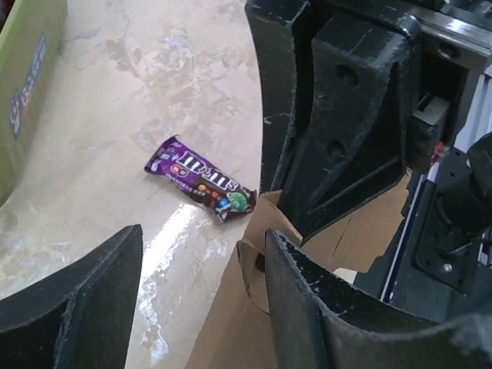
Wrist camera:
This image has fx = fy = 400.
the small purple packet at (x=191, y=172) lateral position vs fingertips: Left: 0.026 m.
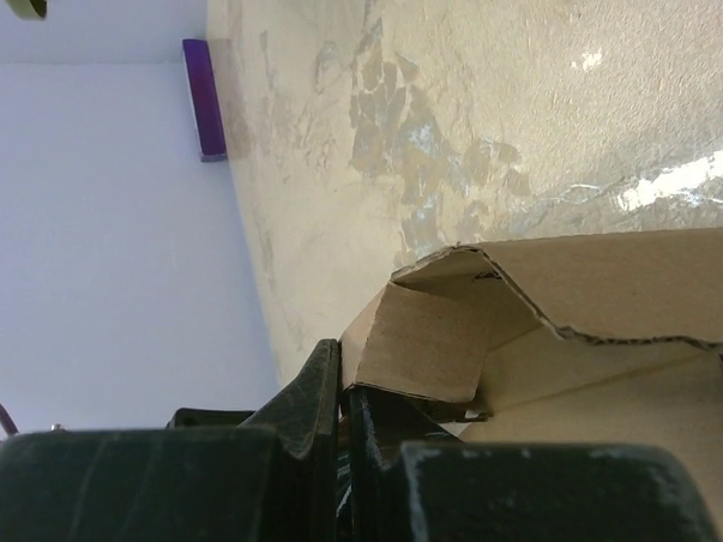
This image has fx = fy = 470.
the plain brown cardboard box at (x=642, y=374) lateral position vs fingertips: Right: 0.089 m.
